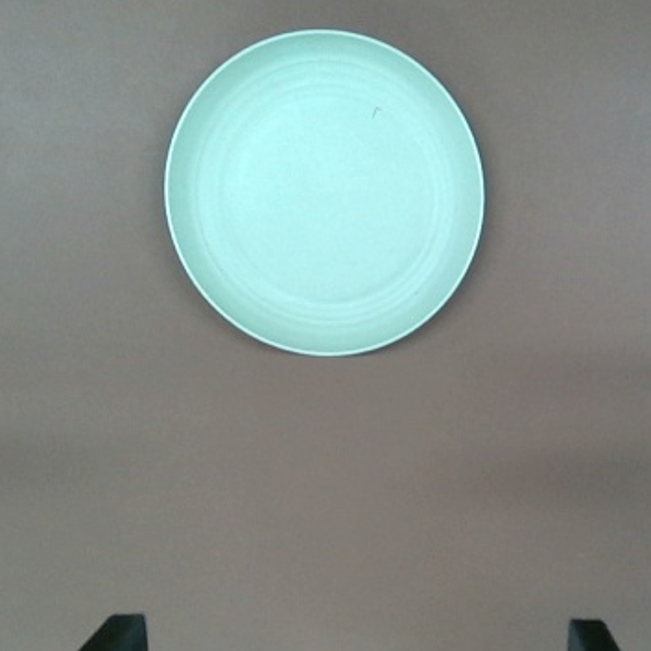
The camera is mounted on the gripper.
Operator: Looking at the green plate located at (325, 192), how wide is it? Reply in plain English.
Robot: The width of the green plate located at (325, 192) is 0.230 metres.
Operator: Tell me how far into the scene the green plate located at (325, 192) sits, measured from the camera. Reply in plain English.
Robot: Seen from the camera, the green plate located at (325, 192) lies at a depth of 0.526 metres.
